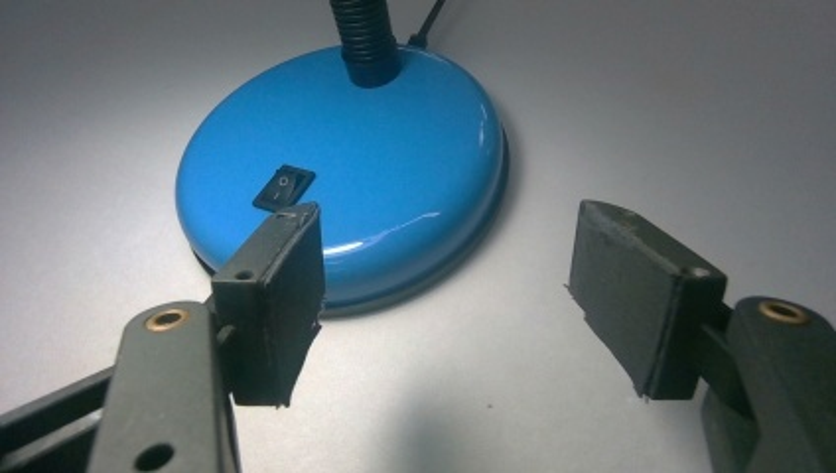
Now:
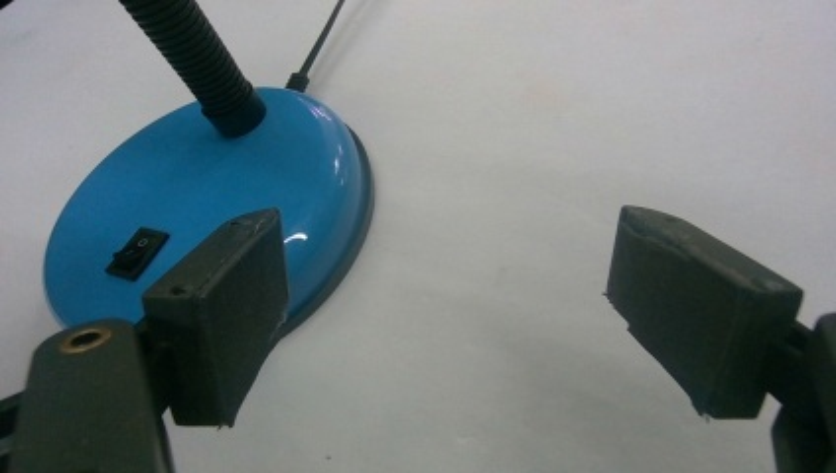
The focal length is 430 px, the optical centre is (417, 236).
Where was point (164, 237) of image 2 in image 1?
[311, 176]
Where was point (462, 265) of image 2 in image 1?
hidden
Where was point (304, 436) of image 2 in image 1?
[457, 384]
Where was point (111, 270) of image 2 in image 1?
[258, 203]
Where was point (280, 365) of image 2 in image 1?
[423, 315]
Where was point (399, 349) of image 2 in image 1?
[547, 311]
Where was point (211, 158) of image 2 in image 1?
[349, 106]
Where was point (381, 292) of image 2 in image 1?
[522, 256]
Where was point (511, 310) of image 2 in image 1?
hidden
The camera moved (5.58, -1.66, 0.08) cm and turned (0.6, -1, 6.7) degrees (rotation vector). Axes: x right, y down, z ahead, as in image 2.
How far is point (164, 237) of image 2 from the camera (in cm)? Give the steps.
Same point in image 1: (311, 176)
Lens distortion: small
Without the rotation = (311, 176) rotated by (-0.6, 1, -6.7) degrees = (313, 193)
Disparity in x = 313 - 164 = 149 px
Pixels from centre = 313 - 417 = -104 px
Depth = (focal length · move right - pixels from centre · move ahead) / disparity = (430 · 5.58 - (-104) · 0.08) / 149 = (2399.4 - (-8.32)) / 149 = 2407.72 / 149 = 16.2 cm
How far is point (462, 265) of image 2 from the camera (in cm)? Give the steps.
Same point in image 1: hidden, so can't triangulate
Depth ≈ 15.8 cm
